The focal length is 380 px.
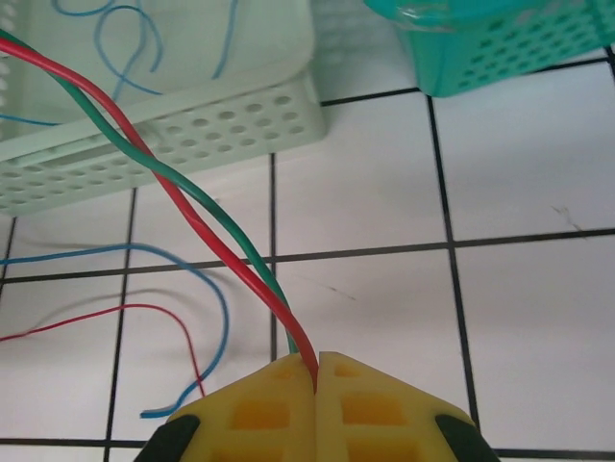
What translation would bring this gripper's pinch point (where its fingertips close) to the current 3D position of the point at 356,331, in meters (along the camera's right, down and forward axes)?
(0.024, 0.017, 0.109)

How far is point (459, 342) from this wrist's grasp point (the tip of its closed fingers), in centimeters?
12.3

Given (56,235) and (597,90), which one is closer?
(597,90)

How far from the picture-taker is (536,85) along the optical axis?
0.217m

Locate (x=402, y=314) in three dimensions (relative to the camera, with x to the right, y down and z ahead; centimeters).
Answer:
(5.0, 4.2, 19.9)

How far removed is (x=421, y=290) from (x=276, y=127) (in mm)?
118

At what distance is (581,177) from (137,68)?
0.304 meters

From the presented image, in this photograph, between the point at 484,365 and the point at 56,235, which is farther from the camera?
the point at 56,235

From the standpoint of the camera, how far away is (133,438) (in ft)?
0.697

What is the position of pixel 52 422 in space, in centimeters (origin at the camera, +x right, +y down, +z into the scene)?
(-15.3, 11.2, 22.6)

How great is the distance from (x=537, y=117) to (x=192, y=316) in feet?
0.750

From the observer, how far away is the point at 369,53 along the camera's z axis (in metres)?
0.248

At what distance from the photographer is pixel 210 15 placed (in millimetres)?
285

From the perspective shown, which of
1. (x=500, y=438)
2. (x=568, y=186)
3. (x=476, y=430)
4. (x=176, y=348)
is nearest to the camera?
(x=476, y=430)

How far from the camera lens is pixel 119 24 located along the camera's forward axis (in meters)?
0.306

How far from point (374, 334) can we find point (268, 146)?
12.5 centimetres

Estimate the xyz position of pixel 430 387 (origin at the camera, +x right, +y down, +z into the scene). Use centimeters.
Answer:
(6.1, 7.5, 18.7)

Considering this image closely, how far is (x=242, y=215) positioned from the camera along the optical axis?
23.6 cm

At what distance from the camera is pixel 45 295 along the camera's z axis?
0.253 metres

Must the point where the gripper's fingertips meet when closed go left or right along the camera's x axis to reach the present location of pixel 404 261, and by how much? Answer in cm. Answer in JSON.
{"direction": "right", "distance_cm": 5.1}

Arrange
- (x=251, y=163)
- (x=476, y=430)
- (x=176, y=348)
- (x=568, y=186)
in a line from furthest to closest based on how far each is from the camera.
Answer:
(x=251, y=163), (x=176, y=348), (x=568, y=186), (x=476, y=430)

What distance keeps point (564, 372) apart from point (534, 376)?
0.013 meters

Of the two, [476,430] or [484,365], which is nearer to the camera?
[476,430]

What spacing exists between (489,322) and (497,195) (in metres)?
0.068

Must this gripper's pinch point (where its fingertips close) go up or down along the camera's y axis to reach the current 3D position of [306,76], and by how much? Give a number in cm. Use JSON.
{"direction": "up", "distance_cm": 10.5}

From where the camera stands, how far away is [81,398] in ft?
0.741

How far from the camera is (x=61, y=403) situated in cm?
22.8
